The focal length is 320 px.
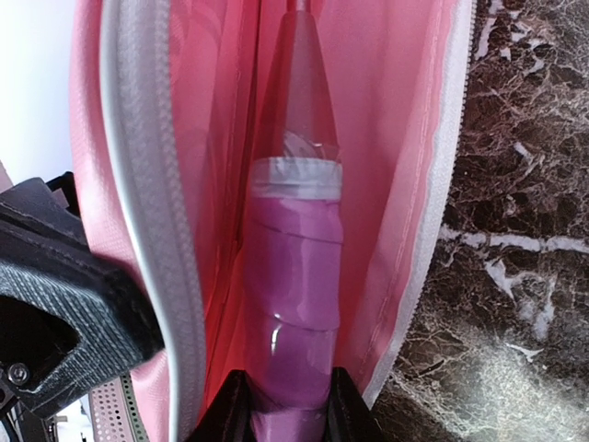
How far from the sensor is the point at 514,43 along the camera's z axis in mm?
105

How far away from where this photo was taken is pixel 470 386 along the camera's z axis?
118mm

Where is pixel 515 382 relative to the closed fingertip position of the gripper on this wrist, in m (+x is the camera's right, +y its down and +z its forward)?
(0.100, 0.019, 0.007)

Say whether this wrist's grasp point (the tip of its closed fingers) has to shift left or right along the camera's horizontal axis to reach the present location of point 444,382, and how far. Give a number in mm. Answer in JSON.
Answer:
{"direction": "right", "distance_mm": 79}

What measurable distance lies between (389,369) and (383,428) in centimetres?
4.2

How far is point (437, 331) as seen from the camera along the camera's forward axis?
0.138 meters

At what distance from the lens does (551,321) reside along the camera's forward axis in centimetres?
9.3

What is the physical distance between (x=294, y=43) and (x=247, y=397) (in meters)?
0.098

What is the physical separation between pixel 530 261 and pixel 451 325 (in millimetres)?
49

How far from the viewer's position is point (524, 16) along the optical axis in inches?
3.86

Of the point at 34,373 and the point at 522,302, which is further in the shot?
the point at 522,302

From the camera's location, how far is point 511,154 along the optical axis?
0.112 meters

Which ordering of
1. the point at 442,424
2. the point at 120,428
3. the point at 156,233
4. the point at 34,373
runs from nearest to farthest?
the point at 156,233 → the point at 34,373 → the point at 442,424 → the point at 120,428

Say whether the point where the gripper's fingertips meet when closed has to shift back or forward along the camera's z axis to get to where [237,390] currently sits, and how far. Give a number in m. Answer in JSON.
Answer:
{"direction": "back", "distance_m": 0.017}

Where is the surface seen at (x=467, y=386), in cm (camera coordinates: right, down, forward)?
(8.7, 7.9, 12.0)

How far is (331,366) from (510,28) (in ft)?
0.540

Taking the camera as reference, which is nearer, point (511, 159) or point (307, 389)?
point (307, 389)

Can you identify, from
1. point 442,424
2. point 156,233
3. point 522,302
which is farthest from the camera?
point 442,424

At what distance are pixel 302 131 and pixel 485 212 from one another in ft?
0.330

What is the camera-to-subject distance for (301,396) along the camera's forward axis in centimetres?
7.2

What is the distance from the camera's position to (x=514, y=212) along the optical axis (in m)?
0.111

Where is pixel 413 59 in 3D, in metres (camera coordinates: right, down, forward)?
(0.059, -0.075, 0.125)

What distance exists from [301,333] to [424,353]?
0.106 meters

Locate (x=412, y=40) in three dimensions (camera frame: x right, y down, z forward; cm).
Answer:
(6.0, -8.5, 12.3)

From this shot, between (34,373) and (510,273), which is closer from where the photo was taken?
(34,373)

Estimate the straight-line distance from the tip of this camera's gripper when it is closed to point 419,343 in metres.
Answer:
0.087

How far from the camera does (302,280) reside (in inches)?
2.83
